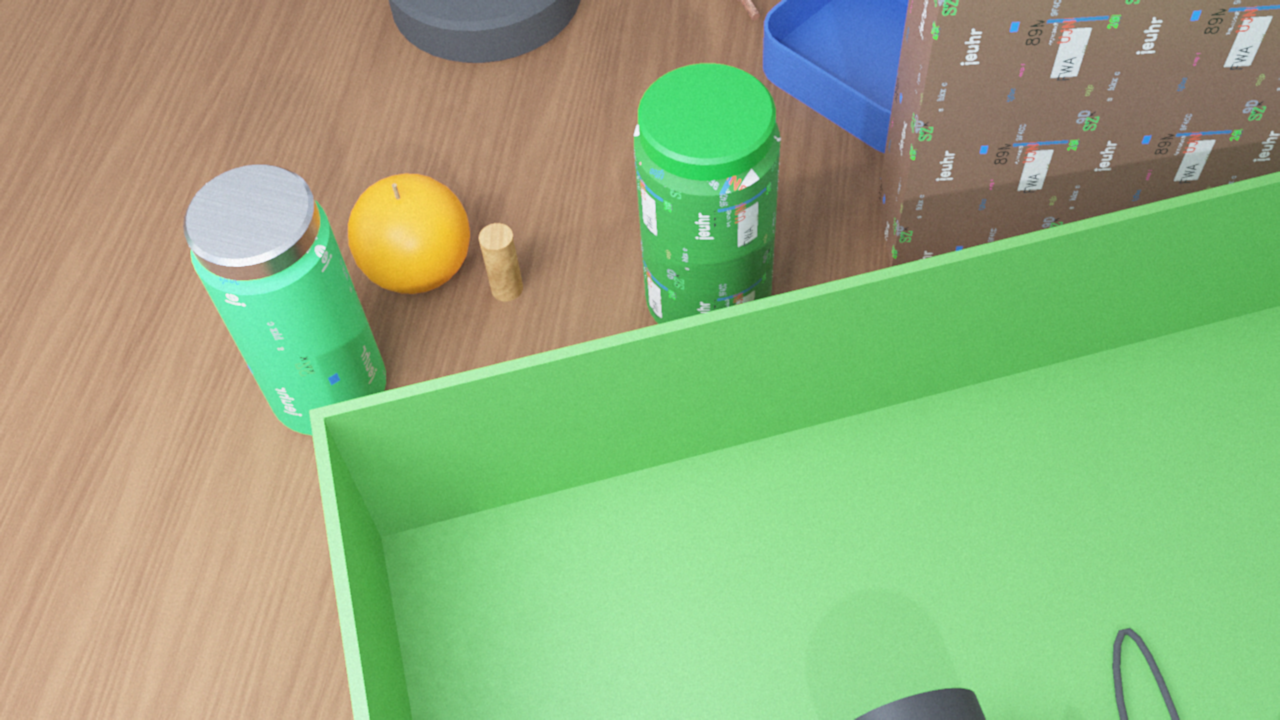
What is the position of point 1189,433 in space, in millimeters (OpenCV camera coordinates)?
(280, 37, 670)

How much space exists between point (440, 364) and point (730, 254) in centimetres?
17.8

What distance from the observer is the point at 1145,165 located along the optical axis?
2.211ft

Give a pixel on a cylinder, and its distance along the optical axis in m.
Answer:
[501,262], 0.711 m

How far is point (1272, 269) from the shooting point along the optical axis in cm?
67.5

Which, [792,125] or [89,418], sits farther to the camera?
[792,125]

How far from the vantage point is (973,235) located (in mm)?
717

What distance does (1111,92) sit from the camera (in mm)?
629

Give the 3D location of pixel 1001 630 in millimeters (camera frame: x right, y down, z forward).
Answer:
(170, 127, 618)

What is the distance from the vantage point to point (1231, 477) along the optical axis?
2.151ft

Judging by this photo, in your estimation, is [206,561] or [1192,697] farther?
[206,561]

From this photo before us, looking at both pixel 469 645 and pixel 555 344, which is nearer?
pixel 469 645

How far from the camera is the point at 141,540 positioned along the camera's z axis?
0.669 metres

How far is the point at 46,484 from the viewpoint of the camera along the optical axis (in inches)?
27.15

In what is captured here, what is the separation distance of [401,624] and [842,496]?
226 mm

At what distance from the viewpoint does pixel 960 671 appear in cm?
60.8

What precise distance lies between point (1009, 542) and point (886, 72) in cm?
32.2

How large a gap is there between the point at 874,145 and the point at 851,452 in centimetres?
21.1
